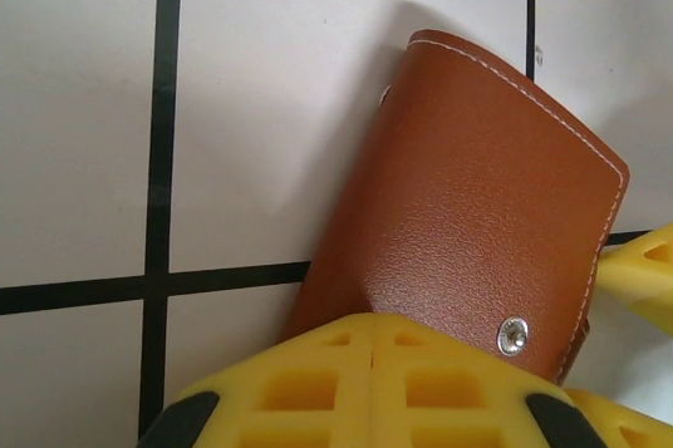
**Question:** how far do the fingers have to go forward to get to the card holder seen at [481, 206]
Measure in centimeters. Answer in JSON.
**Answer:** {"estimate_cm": 1.7}

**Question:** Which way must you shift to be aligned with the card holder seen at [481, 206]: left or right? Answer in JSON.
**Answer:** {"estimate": "right"}

